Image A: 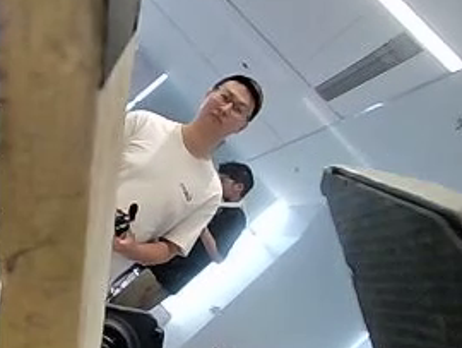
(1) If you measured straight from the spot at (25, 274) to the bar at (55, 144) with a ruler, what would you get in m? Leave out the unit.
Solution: 0.018
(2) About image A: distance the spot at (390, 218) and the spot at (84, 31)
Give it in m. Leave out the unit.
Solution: 0.055
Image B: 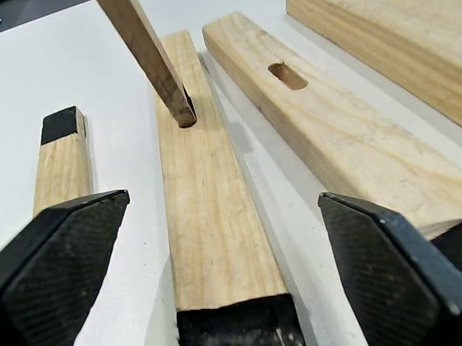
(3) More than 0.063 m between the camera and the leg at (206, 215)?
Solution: Yes
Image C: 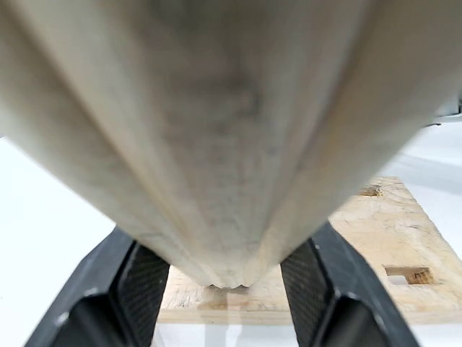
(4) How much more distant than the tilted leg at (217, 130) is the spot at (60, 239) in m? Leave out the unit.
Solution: 0.157
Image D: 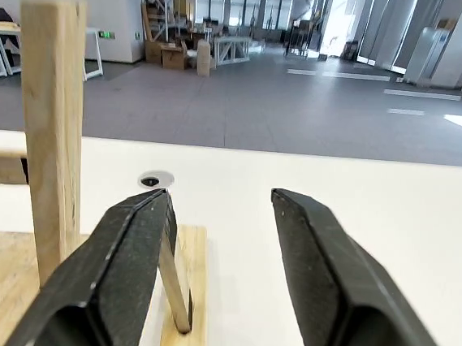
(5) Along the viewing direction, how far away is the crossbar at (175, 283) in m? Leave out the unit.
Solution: 0.155
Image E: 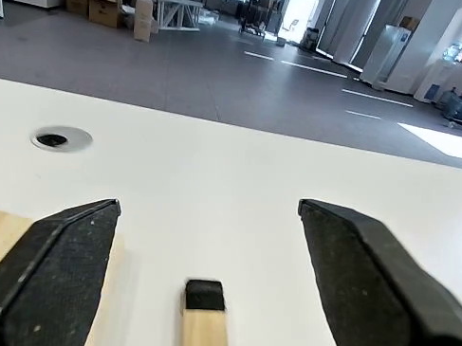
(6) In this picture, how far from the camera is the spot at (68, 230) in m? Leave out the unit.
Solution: 0.067
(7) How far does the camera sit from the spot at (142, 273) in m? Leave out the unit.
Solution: 0.187
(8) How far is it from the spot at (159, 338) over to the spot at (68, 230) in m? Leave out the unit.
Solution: 0.119
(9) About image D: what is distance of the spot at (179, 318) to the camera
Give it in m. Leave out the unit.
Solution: 0.176
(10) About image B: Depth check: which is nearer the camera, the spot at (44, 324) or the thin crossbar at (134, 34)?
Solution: spot at (44, 324)
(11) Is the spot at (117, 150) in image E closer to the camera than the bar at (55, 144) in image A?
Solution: No
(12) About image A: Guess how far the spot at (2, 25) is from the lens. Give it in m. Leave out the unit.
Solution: 0.048
